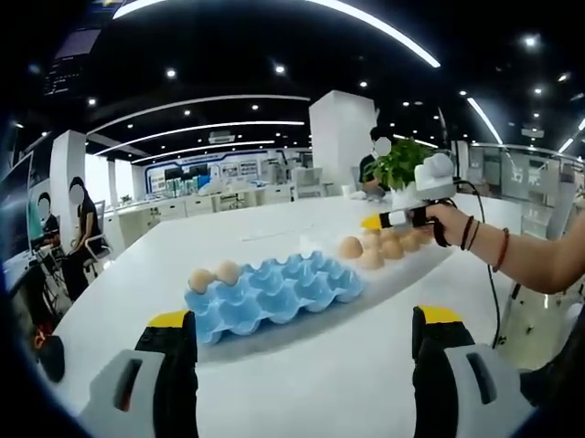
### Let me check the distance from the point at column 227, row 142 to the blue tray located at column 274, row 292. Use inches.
Around 243.0 inches.

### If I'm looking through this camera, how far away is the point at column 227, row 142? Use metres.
About 5.389 metres.

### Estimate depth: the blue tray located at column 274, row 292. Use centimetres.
Somewhere near 23.7 centimetres.

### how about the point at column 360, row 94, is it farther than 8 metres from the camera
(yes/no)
no

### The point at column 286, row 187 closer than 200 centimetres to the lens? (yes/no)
no

